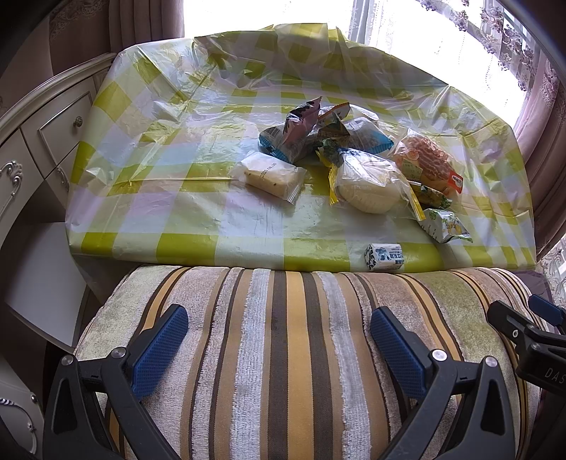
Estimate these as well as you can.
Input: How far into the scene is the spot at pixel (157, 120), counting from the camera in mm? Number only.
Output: 284
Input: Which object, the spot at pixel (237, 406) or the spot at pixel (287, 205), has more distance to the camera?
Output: spot at pixel (287, 205)
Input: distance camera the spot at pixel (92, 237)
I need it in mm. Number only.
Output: 173
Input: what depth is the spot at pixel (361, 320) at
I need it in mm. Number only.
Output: 113
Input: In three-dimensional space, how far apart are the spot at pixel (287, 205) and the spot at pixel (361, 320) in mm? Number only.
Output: 133
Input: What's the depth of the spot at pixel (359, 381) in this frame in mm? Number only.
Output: 83
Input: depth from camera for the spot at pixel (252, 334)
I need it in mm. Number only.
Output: 107
